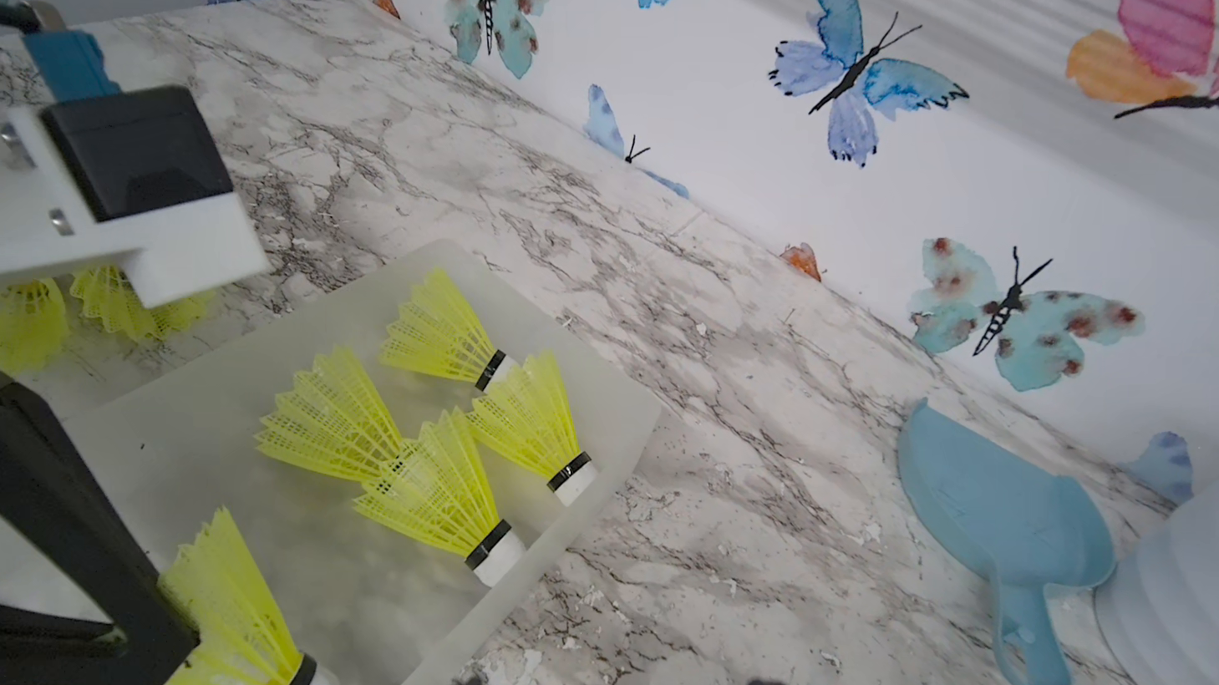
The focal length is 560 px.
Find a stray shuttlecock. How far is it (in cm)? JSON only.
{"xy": [519, 417], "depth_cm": 28.4}
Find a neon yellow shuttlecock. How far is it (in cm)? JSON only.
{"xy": [329, 431], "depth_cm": 25.2}
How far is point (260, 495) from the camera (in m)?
0.276
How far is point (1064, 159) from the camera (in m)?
0.376
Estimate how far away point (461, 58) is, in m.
0.608
